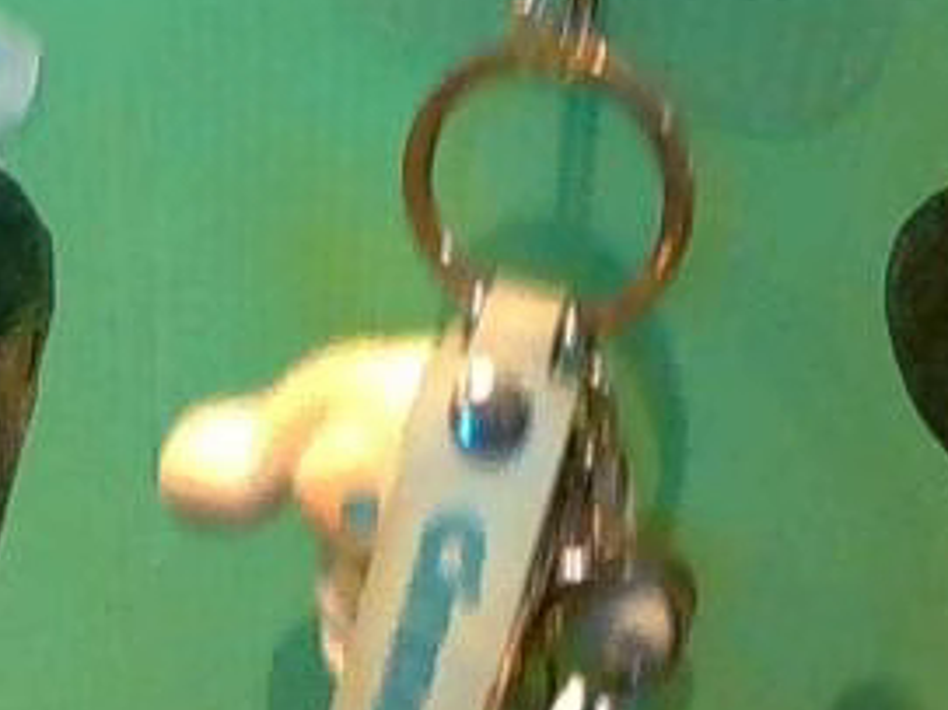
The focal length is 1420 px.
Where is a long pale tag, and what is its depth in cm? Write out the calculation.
Pixel: (491, 421)
Endpoints: (357, 615), (509, 657)
Size in pixels = √((509 − 357)² + (657 − 615)²) = 158 px
Physical size ≈ 1.4 cm
Depth = focal length × physical size ÷ size in pixels = 1420 × 1.4 ÷ 158 = 12.6 cm
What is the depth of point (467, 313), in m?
0.133
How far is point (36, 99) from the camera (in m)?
0.179
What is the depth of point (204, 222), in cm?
17.4
